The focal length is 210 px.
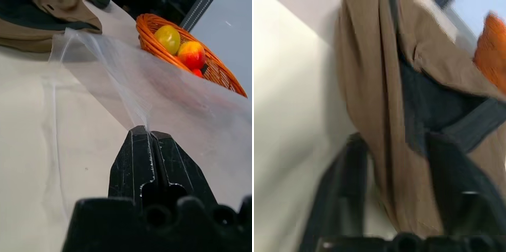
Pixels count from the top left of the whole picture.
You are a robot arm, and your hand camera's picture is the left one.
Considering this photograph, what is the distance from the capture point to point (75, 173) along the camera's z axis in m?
0.184

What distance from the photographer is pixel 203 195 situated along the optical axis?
0.208 feet

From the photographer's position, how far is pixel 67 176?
17.9cm

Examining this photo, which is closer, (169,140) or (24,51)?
(169,140)

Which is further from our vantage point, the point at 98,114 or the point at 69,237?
the point at 98,114

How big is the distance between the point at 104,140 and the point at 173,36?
1.043 feet

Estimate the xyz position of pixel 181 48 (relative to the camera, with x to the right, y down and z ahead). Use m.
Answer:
(0.124, -0.172, 0.452)

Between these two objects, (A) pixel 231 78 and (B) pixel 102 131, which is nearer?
(B) pixel 102 131

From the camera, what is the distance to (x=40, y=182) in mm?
167

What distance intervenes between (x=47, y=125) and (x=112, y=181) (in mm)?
158

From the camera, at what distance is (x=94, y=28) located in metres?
0.322

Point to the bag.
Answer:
[203, 115]

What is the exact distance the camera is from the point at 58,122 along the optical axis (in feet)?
0.703

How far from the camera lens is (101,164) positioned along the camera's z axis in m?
0.203

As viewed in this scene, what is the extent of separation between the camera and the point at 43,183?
0.168 meters

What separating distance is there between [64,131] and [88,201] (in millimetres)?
157

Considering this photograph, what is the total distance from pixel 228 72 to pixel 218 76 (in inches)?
0.88

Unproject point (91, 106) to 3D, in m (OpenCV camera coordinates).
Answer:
(-0.042, -0.024, 0.256)
